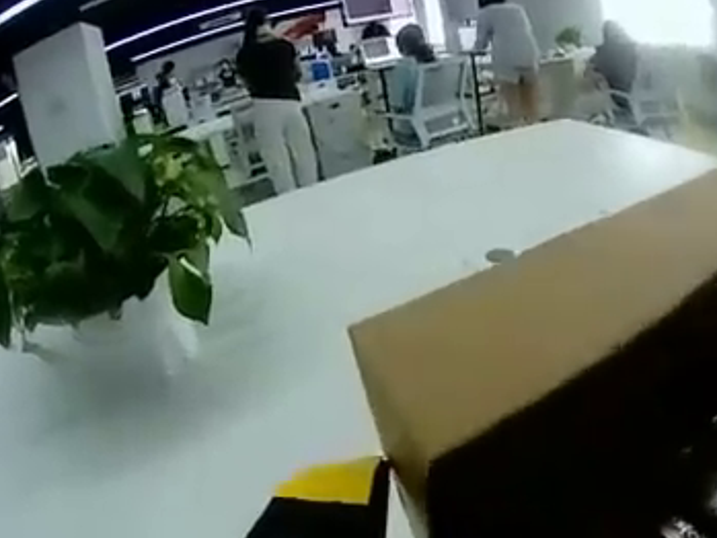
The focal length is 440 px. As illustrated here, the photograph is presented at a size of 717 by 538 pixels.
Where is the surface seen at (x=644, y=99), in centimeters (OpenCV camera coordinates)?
(183.3, -111.6, 221.1)

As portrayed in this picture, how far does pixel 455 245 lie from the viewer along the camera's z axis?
0.62 meters

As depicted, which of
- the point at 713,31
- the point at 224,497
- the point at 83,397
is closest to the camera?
the point at 224,497

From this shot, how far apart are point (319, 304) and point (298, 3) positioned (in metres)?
6.12

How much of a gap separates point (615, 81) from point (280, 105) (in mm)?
2261

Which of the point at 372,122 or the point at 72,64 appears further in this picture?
the point at 72,64

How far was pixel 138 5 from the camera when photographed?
4.38 metres

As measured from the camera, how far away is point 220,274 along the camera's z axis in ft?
2.37

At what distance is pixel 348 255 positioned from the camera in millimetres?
677

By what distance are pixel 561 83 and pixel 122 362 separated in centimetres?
373.0

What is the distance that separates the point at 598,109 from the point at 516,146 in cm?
226.9

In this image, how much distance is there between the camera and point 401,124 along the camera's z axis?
105.87 inches

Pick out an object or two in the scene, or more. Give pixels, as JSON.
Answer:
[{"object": "lid", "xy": [576, 321]}]

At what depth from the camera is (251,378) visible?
47.0 cm

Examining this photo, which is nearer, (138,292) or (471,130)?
(138,292)

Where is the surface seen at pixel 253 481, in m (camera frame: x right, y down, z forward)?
(-0.097, 0.188, 0.345)

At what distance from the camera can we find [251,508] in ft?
1.05

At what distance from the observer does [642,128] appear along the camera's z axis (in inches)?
90.27
